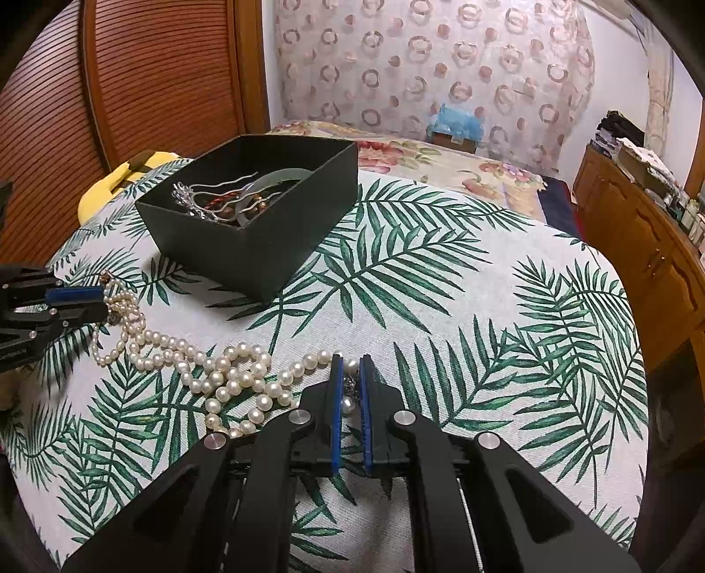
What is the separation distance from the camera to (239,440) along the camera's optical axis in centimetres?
7.1

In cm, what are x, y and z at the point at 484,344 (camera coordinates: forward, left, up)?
(13.8, -7.5, -2.6)

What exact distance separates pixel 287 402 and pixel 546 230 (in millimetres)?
260

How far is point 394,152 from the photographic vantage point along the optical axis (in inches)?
40.23

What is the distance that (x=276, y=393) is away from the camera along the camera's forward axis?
0.122 meters

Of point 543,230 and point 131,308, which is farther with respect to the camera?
point 543,230

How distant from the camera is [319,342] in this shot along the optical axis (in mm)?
142

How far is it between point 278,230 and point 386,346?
0.274 ft

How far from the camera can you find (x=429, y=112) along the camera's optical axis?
5.036 feet

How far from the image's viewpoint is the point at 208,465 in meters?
0.055

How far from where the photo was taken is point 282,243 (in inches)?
5.77

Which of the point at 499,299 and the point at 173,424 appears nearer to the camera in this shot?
the point at 173,424

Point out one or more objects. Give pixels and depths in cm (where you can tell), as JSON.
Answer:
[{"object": "pearl necklace", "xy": [220, 370]}, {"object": "box", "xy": [264, 246], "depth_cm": 13.2}]

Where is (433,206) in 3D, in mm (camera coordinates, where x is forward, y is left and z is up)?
(222, -72, 79)

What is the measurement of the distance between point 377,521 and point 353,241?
174 millimetres

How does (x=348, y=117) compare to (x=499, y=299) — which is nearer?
(x=499, y=299)

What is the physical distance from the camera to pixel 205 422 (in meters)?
0.111

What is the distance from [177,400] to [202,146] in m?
1.203
